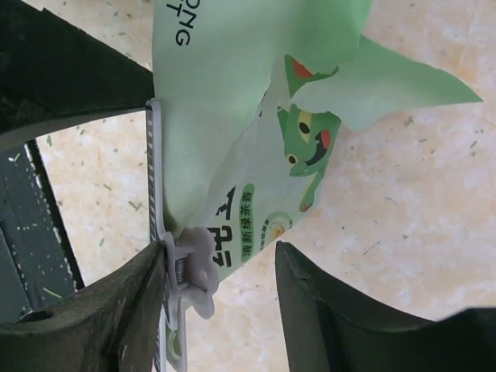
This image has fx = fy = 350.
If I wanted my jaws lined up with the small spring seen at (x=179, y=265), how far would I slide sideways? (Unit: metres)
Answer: left: 0.019
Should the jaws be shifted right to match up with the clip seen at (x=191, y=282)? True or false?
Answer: false
